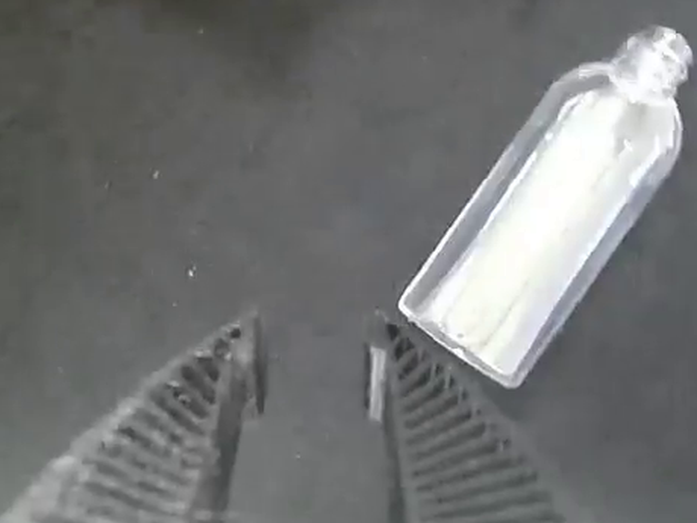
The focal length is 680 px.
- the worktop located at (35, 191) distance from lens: 218 millimeters
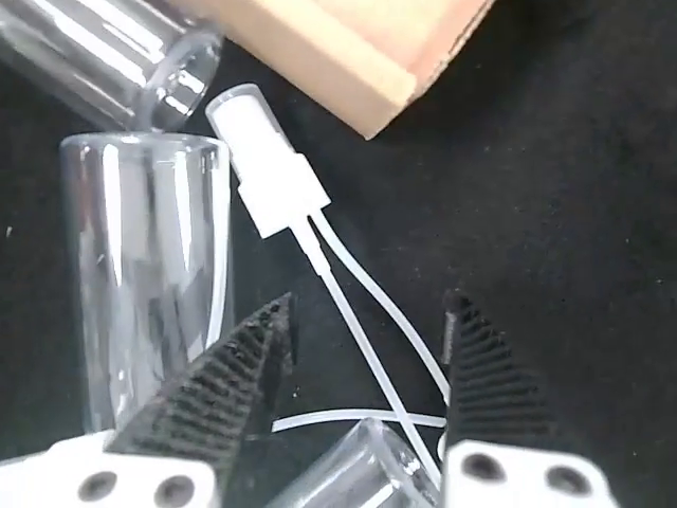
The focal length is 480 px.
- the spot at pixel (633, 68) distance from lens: 153 millimeters
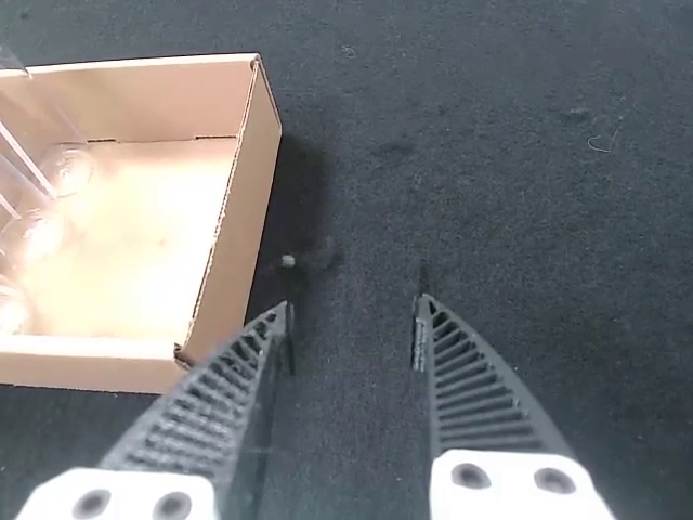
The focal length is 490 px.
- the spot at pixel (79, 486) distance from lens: 76 millimeters
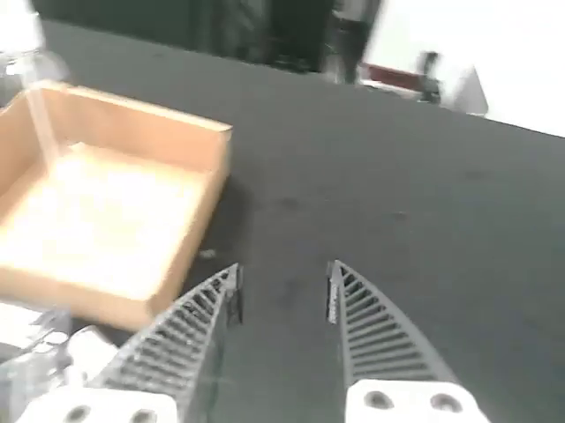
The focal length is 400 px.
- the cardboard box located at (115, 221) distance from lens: 287 millimeters
